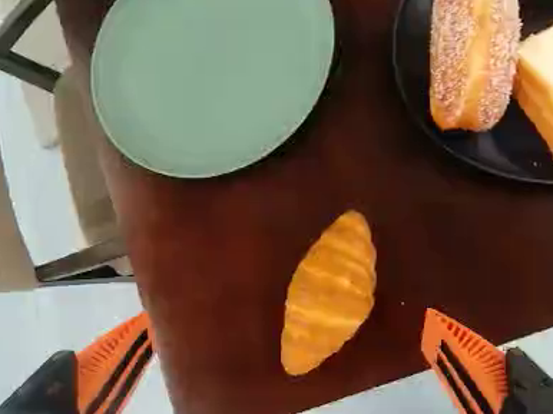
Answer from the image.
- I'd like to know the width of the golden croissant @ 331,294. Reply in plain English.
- My estimate is 7 cm.
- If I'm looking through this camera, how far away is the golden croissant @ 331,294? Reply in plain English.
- Depth: 26 cm.
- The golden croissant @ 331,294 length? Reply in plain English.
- It's 14 cm long.
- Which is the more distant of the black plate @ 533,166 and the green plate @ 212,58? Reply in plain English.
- It's the green plate.
